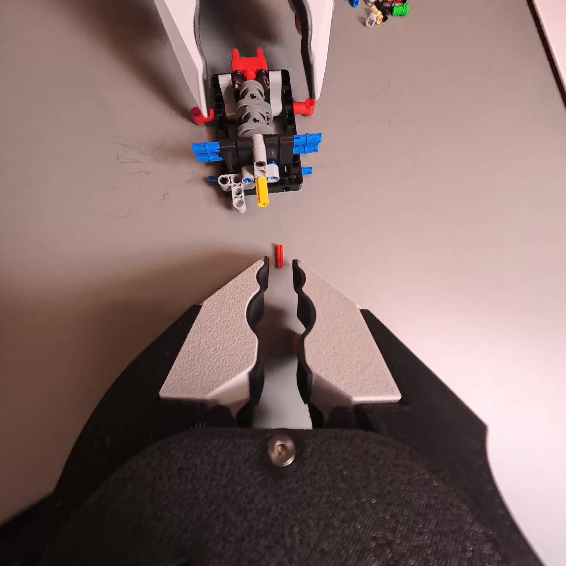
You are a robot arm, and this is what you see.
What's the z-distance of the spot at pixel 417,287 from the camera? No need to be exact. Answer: 16 cm
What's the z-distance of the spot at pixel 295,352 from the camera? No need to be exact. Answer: 15 cm
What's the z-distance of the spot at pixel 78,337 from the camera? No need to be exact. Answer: 15 cm
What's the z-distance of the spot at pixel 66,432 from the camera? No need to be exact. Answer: 14 cm
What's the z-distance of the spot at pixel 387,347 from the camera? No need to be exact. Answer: 8 cm
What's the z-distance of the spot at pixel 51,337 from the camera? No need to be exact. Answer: 15 cm
